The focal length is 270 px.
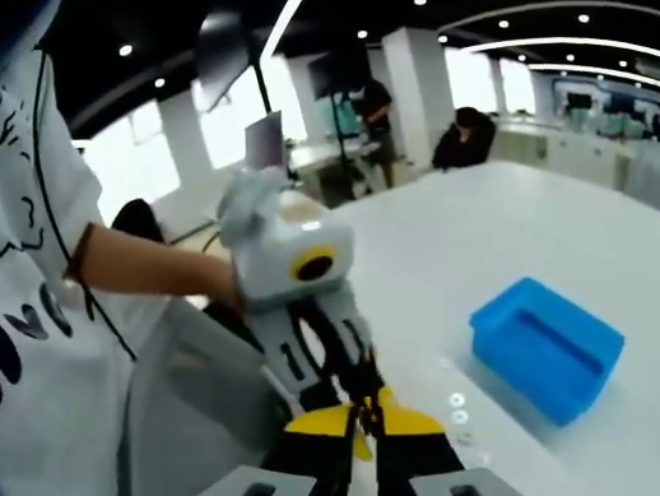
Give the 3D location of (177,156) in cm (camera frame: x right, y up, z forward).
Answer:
(-259.5, 158.3, 388.6)

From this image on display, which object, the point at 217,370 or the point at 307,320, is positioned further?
the point at 217,370

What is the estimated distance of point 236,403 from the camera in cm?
26.2

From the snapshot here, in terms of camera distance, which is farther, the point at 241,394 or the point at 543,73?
the point at 543,73

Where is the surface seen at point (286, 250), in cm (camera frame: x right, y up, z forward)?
(-2.3, -0.1, 14.3)

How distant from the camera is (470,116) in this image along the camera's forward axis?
1.406 meters

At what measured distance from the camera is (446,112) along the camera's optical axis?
353.6 cm

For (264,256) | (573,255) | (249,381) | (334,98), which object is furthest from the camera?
(334,98)

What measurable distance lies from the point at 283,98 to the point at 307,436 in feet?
15.646

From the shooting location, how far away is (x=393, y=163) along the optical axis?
2532 mm

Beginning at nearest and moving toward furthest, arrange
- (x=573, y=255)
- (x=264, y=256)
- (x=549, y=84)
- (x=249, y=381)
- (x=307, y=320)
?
(x=264, y=256)
(x=307, y=320)
(x=249, y=381)
(x=573, y=255)
(x=549, y=84)

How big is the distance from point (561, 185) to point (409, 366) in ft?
2.796

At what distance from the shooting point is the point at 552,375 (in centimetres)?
20.1

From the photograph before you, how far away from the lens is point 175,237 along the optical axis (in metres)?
4.353

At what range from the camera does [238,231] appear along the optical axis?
0.151m

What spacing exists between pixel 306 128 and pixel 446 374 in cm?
464.3

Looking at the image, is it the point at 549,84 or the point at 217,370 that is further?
the point at 549,84

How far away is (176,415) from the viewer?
19.2 centimetres

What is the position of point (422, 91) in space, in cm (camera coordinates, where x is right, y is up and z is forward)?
(124.4, 230.7, 328.6)

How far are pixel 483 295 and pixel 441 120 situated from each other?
405.1 cm

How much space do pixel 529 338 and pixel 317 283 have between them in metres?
0.283

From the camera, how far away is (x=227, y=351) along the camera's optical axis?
1.053ft

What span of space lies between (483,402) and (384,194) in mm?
747
